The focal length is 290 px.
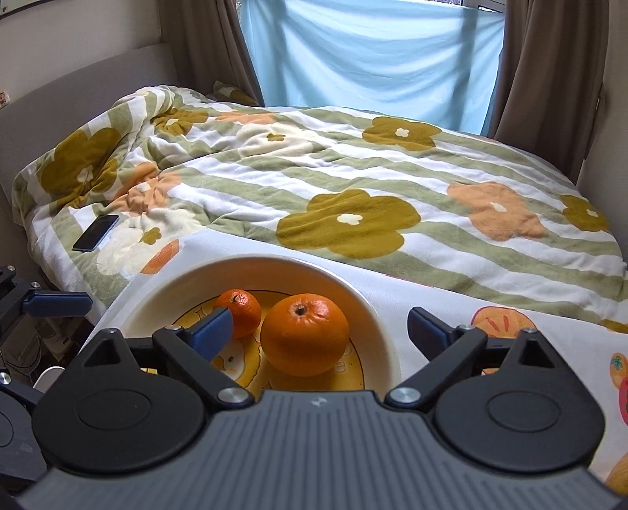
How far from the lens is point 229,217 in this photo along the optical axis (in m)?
0.646

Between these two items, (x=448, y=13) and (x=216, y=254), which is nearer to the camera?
(x=216, y=254)

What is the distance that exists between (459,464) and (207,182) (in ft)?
2.688

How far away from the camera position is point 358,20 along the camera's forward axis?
42.21 inches

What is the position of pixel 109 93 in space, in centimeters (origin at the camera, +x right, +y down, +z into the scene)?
(-87.3, -62.0, 88.1)

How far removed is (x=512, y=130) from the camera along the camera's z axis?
1.031 m

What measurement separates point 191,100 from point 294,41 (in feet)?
1.927

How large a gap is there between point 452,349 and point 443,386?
0.69 inches

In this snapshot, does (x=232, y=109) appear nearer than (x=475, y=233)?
No

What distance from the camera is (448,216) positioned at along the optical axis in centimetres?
62.1

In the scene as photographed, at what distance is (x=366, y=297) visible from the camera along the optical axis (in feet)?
0.810

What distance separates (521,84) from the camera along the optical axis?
872mm

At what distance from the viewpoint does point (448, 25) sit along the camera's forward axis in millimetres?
960

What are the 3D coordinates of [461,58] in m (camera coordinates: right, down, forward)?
(0.671, -0.852, 1.042)

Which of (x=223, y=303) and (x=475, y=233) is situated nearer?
(x=223, y=303)

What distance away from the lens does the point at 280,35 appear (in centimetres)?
120.5

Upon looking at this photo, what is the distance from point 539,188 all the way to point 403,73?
82.6 centimetres

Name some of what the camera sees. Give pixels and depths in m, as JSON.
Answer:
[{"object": "large orange", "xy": [304, 334], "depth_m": 0.167}]
